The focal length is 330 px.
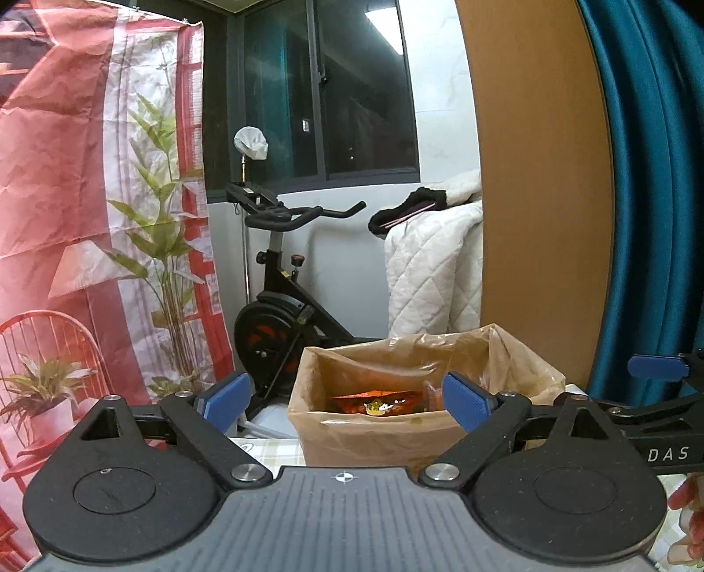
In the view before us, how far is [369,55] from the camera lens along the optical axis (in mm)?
1284

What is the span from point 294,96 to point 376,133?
0.555 meters

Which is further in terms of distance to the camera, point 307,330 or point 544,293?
point 307,330

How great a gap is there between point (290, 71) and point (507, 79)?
4.626 feet

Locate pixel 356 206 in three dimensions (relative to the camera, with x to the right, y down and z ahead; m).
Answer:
(0.025, -0.373, 1.312)

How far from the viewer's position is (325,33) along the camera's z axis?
4.331 ft

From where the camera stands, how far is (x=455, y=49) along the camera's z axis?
1.020m

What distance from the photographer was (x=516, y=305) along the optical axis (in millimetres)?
680

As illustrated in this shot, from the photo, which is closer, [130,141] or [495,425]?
[495,425]

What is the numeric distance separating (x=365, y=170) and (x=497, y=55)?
3.265ft

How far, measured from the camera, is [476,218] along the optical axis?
2.854 feet

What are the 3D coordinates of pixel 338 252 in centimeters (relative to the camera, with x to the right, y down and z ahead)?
(-5.3, -20.9, 150.2)

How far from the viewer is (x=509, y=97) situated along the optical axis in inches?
21.49

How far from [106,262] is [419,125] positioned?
3.993 ft

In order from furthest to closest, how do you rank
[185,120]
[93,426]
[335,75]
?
[335,75] > [185,120] > [93,426]

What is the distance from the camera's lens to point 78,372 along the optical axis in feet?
2.068

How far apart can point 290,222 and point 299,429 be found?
79.6 centimetres

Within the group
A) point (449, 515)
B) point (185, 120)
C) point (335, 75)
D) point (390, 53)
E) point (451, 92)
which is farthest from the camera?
point (335, 75)

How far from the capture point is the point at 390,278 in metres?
1.005

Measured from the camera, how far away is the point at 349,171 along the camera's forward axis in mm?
1515

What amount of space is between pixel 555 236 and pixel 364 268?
3.095ft

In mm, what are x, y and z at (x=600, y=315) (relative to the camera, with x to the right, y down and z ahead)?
(578, 40, 594)

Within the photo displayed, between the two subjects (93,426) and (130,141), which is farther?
(130,141)
